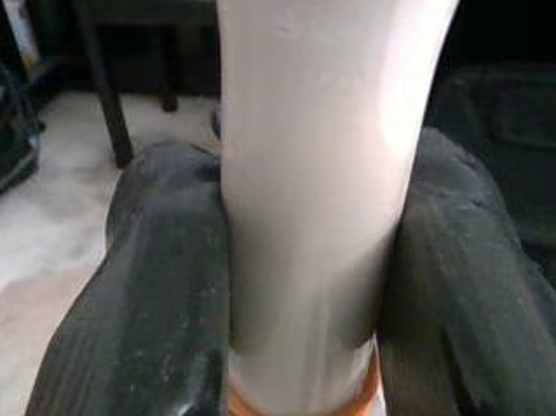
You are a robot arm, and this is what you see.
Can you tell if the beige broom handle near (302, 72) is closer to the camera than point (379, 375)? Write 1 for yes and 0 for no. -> 1
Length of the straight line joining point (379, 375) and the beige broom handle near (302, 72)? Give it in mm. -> about 56 millimeters
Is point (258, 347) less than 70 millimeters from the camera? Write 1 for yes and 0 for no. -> 0
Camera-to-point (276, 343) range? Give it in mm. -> about 88 millimeters
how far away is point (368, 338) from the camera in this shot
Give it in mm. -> about 93 millimeters
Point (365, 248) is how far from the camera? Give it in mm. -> about 78 millimeters
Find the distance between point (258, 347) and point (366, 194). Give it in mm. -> about 28 millimeters
